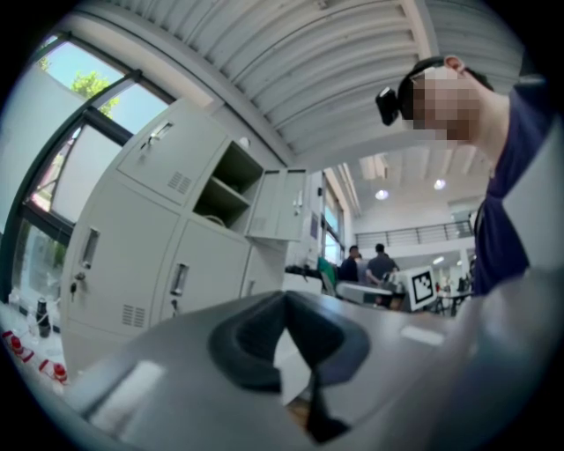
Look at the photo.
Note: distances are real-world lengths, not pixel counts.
the spot at pixel (235, 132) distance from the spot at pixel (326, 146): 110.2 cm.
the spot at pixel (384, 188) minus the spot at pixel (326, 146) depth: 284.4 cm.
nearest pick (the spot at pixel (365, 139), the spot at pixel (226, 264)): The spot at pixel (226, 264).
the spot at pixel (351, 130) or the spot at pixel (258, 241) nearer camera: The spot at pixel (258, 241).
camera range to the spot at pixel (235, 132): 117.3 cm.
distance the spot at pixel (258, 241) to the spot at pixel (226, 264): 19.8 cm.
